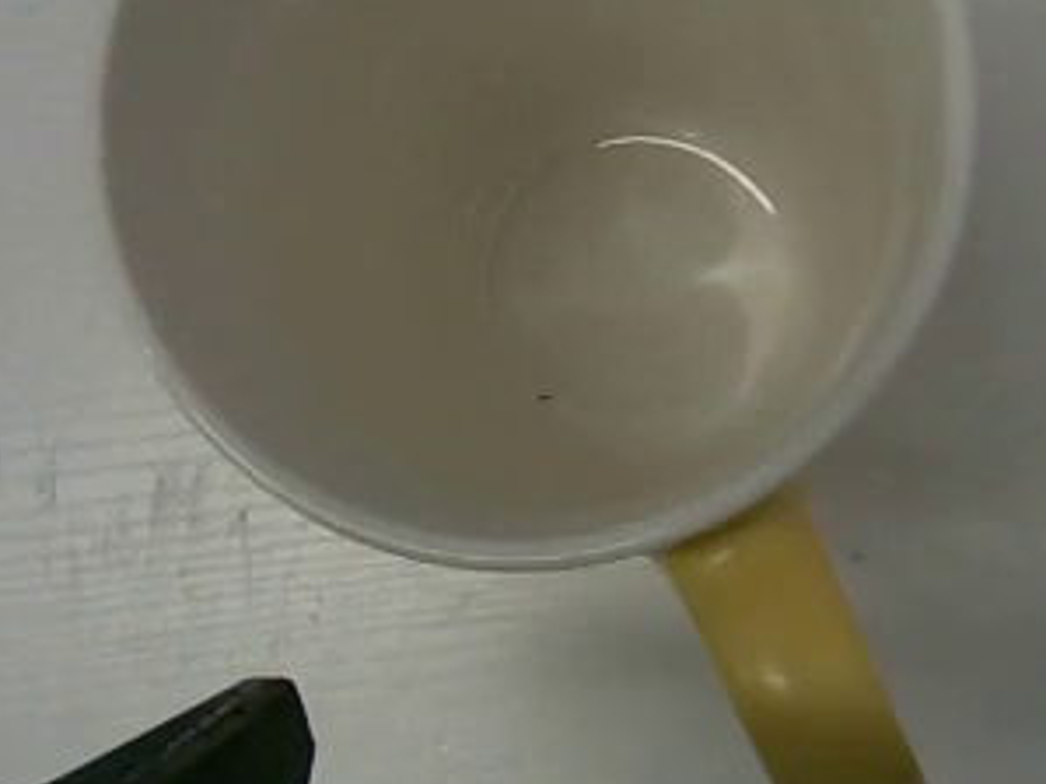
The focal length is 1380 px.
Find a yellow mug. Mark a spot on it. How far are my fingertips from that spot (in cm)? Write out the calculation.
Where the fingertips would meet: pixel (687, 709), depth ≈ 14.9 cm
Yellow mug: pixel (533, 120), depth ≈ 19.5 cm
Forward = object depth − fingertip depth = 19.5 − 14.9 = 4.6 cm
Right of the fingertips ≈ -2.2 cm
Down from the fingertips ≈ -7.7 cm
Straight-line distance = √(forward² + right² + down²) = √(4.6² + (-2.2)² + (-7.7)²) = 9.2 cm
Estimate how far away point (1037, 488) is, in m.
0.22
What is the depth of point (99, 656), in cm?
22.7
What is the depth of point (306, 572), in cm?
22.5
